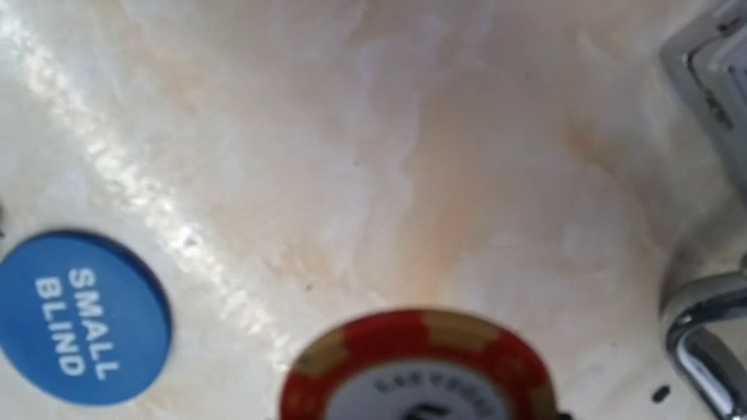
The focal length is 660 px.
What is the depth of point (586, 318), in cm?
16.3
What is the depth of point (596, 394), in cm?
16.8
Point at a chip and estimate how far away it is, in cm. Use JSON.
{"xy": [409, 366], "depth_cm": 8.1}
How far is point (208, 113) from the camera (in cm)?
14.7
